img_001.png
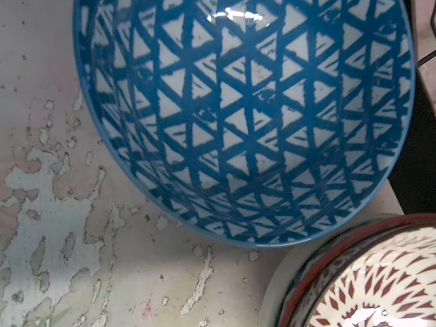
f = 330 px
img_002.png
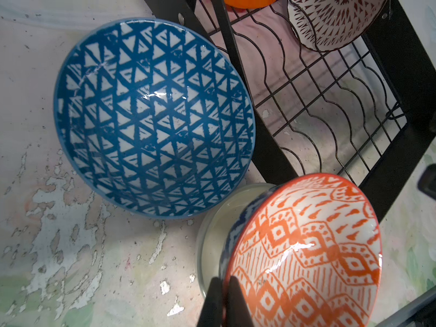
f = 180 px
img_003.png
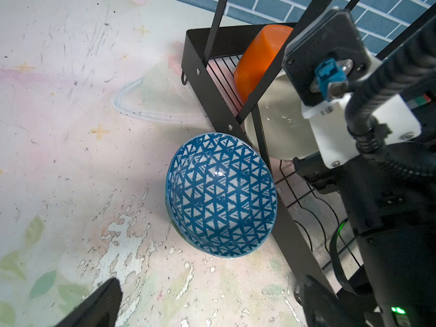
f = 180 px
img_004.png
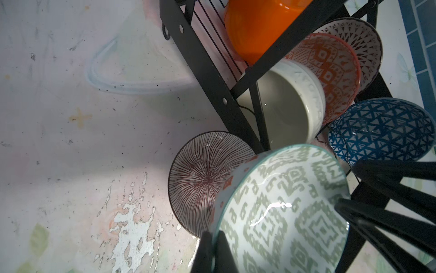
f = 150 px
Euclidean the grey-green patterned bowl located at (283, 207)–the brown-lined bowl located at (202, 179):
4 inches.
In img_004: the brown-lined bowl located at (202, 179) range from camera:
8 inches.
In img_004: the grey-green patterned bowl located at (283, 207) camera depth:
6 inches.
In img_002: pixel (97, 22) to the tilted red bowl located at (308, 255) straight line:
11 inches.
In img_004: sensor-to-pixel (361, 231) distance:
5 inches.
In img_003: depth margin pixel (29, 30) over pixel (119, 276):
4 inches.
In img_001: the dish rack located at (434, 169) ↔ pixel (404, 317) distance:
3 inches.
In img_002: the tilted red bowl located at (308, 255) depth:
5 inches.
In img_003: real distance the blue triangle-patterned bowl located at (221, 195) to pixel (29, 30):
15 inches.
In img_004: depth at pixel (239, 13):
7 inches.
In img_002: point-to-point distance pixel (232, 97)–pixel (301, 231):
4 inches.
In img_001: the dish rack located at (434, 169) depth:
6 inches.
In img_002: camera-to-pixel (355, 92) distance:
11 inches.
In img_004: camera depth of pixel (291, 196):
6 inches.
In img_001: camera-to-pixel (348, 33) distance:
6 inches.
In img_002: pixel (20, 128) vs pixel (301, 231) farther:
Pixel (20, 128).
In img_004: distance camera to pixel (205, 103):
10 inches.
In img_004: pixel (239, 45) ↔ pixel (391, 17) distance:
21 inches.
